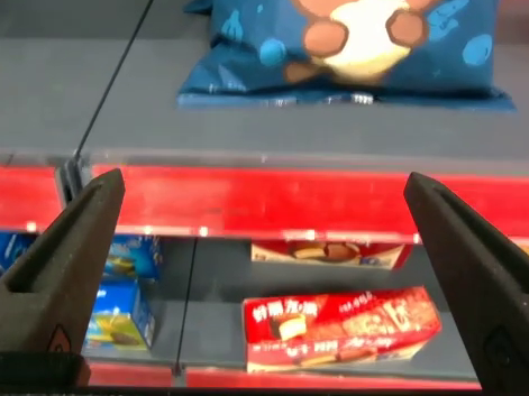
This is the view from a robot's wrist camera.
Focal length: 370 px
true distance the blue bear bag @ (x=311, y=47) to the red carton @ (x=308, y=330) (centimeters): 36
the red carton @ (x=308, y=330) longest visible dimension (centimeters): 25
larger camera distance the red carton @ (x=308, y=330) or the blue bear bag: red carton
